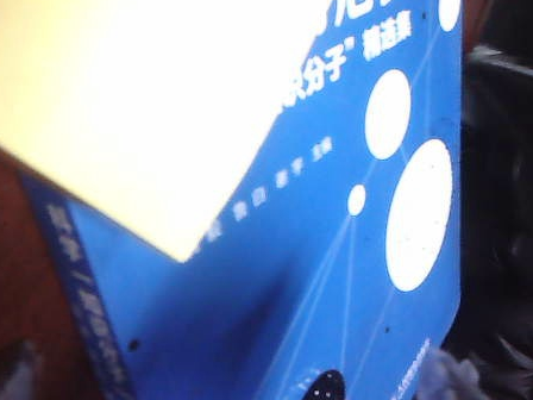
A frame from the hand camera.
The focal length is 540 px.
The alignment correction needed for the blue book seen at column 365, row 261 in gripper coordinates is 3.5 cm to the right and 3.2 cm down.
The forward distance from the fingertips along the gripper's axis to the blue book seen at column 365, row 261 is 6.7 cm.
